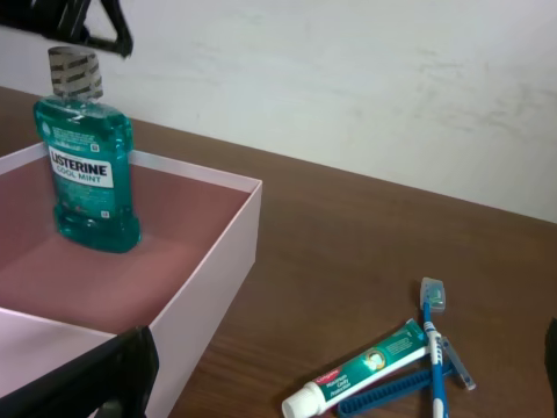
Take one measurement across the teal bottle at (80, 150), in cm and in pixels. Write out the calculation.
Physical size ≈ 6.7 cm
Edges: (50, 157), (131, 141)
Apparent size = √((131 - 50)² + (157 - 141)²) = 83 px
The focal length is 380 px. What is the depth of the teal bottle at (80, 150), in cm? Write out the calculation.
Depth = focal length · physical size / apparent size = 380 · 6.7 / 83 = 30.7 cm
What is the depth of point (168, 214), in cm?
37.3
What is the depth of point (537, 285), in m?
0.452
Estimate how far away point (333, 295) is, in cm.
36.8
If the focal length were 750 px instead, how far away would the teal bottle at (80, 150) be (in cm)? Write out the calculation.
Depth = focal length · physical size / apparent size = 750 · 6.7 / 83 = 60.5 cm
